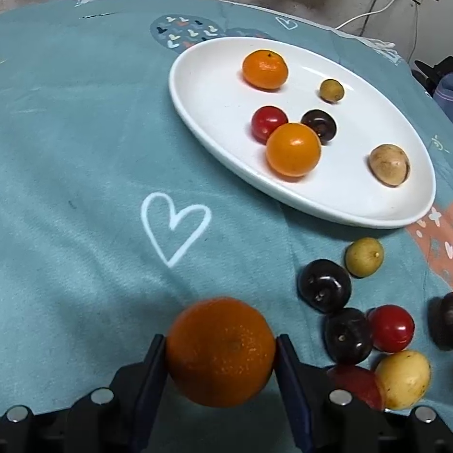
1. In this picture, how far from the camera is the white plate near (210, 94)? Answer in inches.
8.9
2. In this picture, how far from the camera is the tan round fruit near (389, 163)? Answer in inches.
8.3
3. In this picture, how far from the camera is the small dark fruit near (322, 282)? Answer in inches.
6.2
4. In this picture, how far from the camera is the round orange fruit near (221, 347)? Answer in inches.
3.9
5. gripper aperture needed for the round orange fruit near (221, 347)? Answer in inches.
1.6
6. Give the 3D distance separating the white plate near (210, 94) and the tan round fruit near (389, 163). Answer in inches.
6.5
